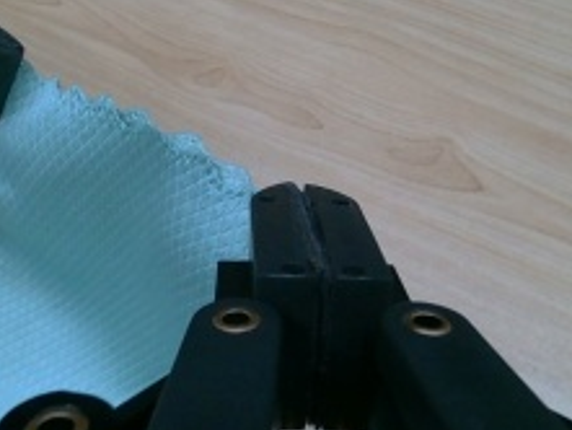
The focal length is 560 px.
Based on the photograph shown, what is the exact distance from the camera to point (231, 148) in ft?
0.753

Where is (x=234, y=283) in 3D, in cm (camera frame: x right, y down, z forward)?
(-0.8, 1.1, 8.8)

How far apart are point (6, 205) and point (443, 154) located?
0.159 metres

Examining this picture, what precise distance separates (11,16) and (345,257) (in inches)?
10.80

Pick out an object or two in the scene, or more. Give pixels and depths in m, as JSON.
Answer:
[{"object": "cloth", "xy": [91, 226], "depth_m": 0.153}]

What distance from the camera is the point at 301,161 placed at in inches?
8.84

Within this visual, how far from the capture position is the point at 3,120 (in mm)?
142

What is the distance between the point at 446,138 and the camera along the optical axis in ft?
0.753

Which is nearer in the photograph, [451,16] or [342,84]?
[342,84]

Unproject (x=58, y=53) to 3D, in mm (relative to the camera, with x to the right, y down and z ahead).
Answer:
(-112, -79, 268)

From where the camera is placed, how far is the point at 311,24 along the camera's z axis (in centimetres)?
27.3

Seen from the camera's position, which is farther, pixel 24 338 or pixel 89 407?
pixel 24 338

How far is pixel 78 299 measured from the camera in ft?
0.551

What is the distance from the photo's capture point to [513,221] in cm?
20.7

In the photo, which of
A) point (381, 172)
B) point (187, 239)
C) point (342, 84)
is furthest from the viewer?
point (342, 84)

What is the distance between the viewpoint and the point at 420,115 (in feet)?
0.778

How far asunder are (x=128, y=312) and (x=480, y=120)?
0.525 feet

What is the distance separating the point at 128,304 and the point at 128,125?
54mm
